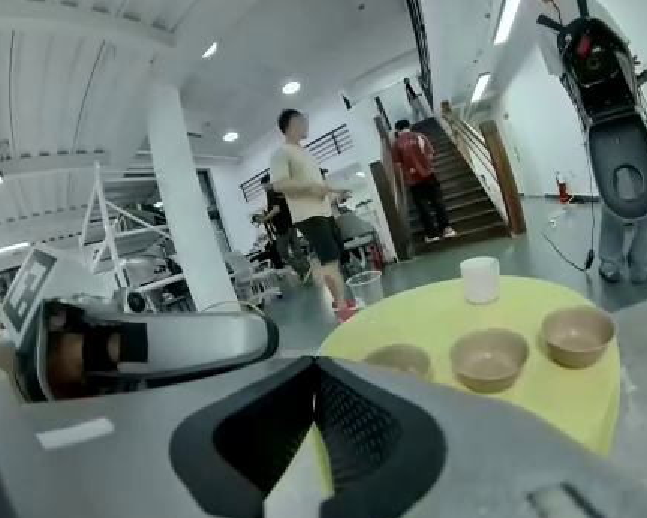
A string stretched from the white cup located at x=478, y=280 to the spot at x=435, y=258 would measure 2.18 m.
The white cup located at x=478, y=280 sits 0.46 m from the camera.
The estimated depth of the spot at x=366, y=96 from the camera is 6.45 m.
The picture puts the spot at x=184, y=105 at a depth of 5.04 m.
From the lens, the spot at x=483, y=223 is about 2.45 m away.
